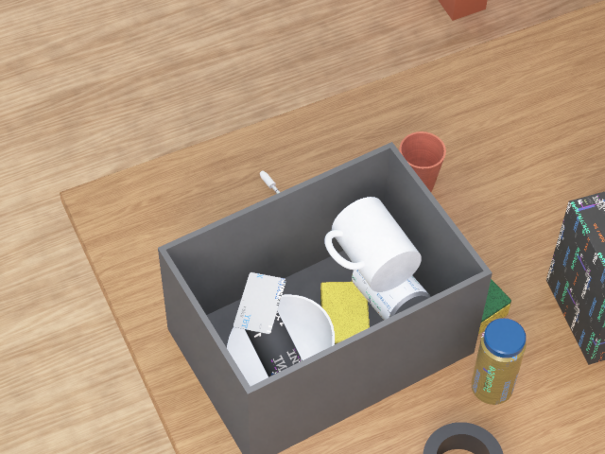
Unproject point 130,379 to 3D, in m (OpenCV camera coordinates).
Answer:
(-0.352, 0.314, 2.927)

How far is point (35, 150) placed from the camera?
10.694 feet

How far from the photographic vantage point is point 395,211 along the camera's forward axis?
2.153 m

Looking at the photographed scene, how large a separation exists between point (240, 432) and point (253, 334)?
0.138 m

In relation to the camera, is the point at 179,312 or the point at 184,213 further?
the point at 184,213

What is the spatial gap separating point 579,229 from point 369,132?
0.475 meters

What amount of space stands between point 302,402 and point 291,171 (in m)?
0.497

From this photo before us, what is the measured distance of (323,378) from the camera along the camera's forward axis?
192.1 centimetres

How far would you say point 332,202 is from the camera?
2.099 metres

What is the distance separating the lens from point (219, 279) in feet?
6.878

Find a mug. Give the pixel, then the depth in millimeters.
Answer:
(373,245), 1991 millimeters

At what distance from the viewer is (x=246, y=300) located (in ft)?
6.519

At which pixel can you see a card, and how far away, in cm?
[259,303], 198.2 cm

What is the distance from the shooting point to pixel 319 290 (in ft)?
7.161

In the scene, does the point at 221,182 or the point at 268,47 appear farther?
the point at 268,47

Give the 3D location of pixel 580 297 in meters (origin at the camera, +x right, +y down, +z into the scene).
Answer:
(0.406, 0.103, 2.078)

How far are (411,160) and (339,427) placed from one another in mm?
477

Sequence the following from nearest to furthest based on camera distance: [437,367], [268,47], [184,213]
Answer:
[437,367] → [184,213] → [268,47]

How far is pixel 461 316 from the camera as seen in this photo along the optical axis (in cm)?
200.3
